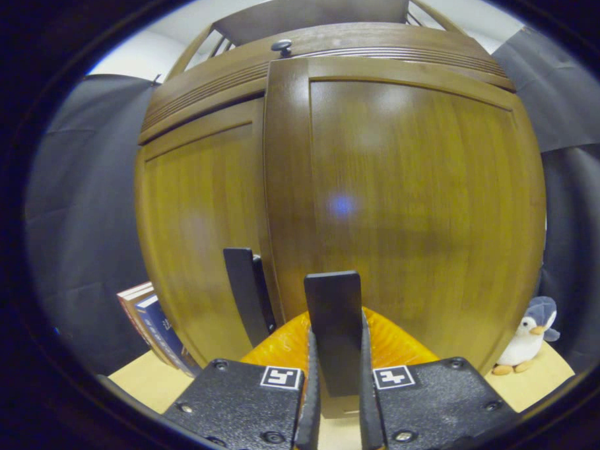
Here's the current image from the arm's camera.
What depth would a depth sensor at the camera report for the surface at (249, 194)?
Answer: 206 mm
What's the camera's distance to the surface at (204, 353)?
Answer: 302 mm
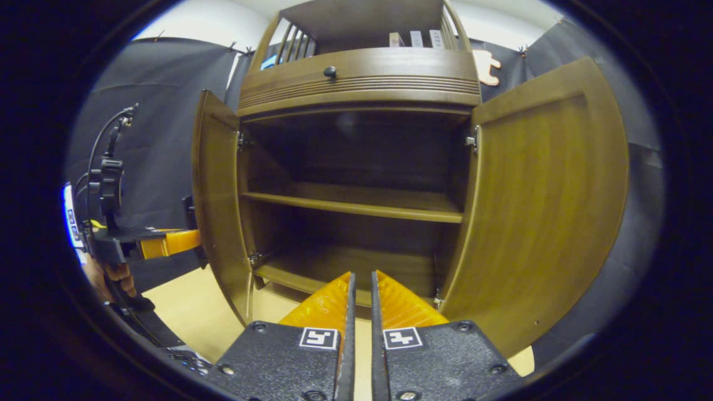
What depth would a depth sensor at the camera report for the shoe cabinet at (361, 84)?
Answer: 318 mm
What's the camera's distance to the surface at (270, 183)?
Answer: 589 mm
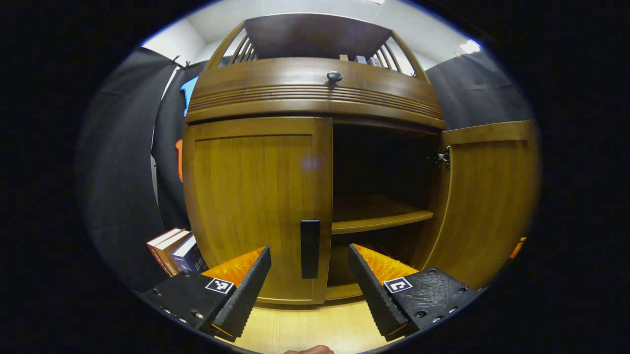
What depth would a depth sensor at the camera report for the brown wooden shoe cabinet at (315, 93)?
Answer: 228 mm
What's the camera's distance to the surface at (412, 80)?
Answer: 244 mm
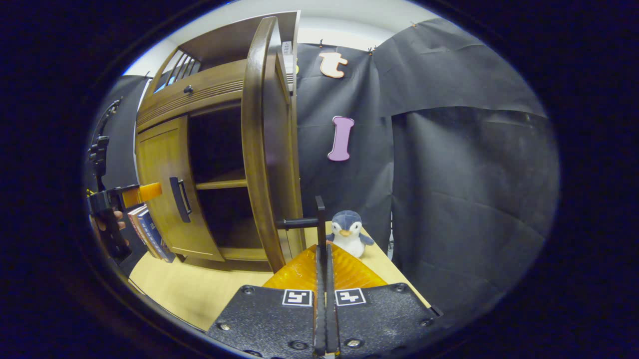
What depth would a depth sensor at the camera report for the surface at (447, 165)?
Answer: 486 mm
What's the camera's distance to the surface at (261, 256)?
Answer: 474 mm
